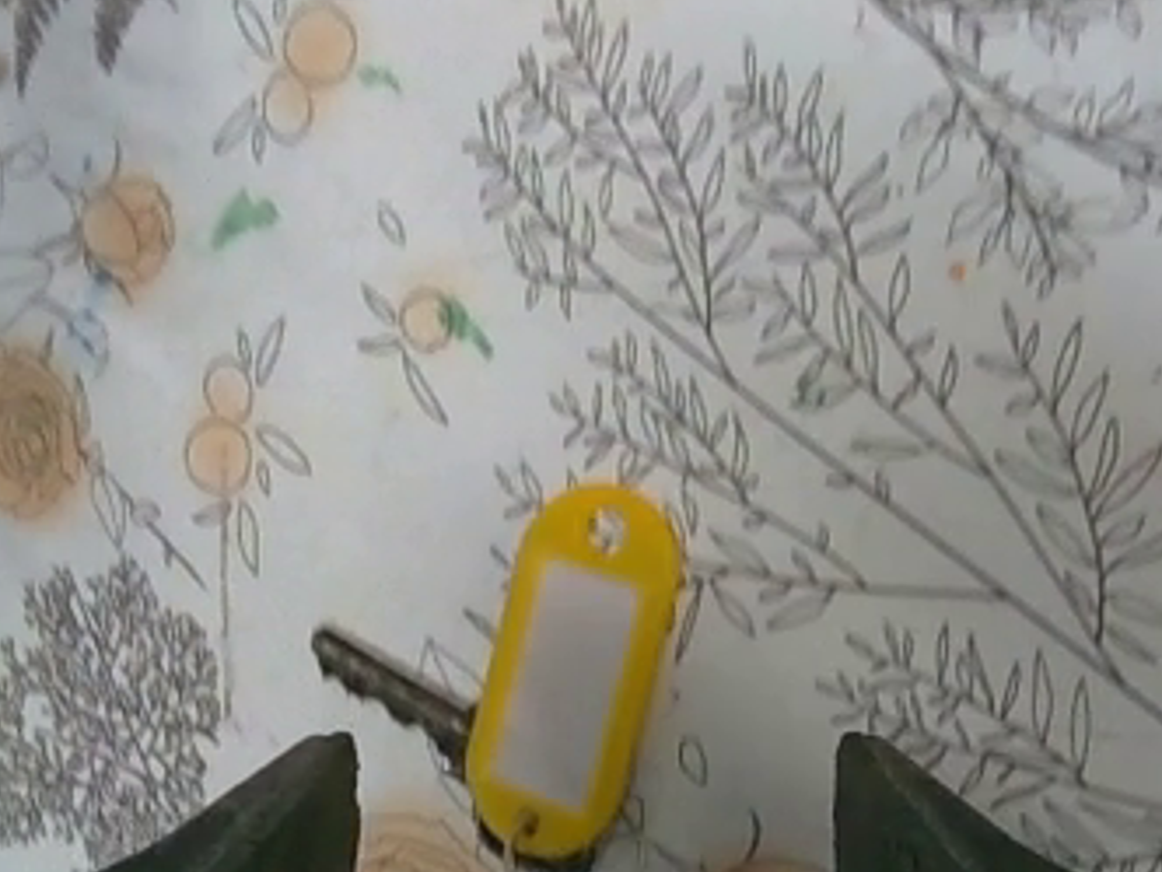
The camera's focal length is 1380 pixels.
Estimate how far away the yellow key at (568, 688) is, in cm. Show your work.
Actual size ≈ 5.0 cm
Edge pixels: (525, 859), (620, 489)
Apparent size = √((620 - 525)² + (859 - 489)²) = 382 px
Distance = focal length × actual size / apparent size = 1380 × 5.0 / 382 = 18.1 cm
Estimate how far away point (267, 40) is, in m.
0.196
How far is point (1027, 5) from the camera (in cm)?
14.9
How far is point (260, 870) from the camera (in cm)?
10.7
